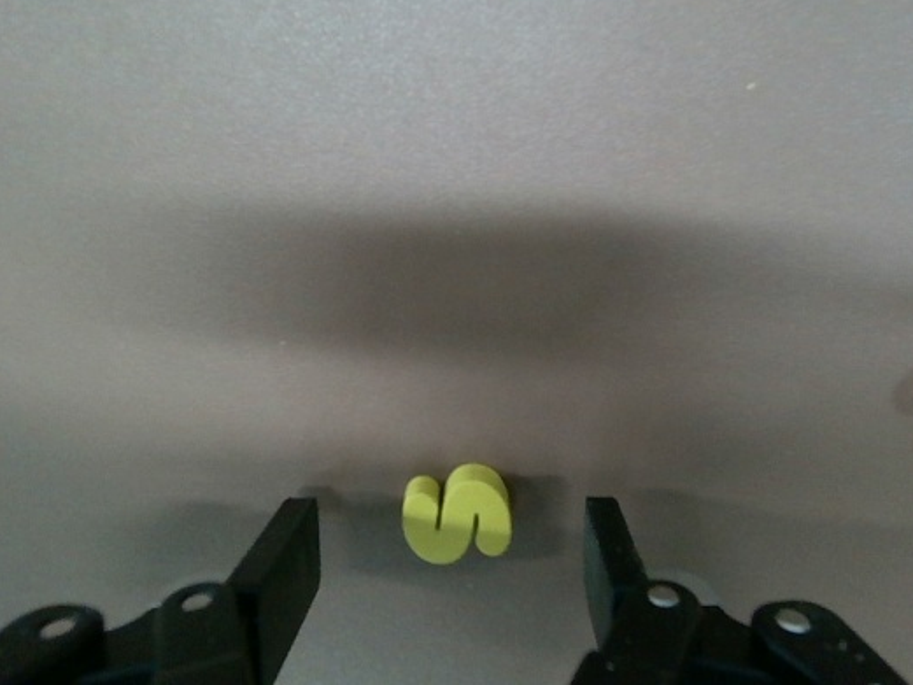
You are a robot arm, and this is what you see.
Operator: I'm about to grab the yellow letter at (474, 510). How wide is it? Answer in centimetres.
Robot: 2.4 cm
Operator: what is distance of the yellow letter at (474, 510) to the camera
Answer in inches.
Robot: 6.0 in
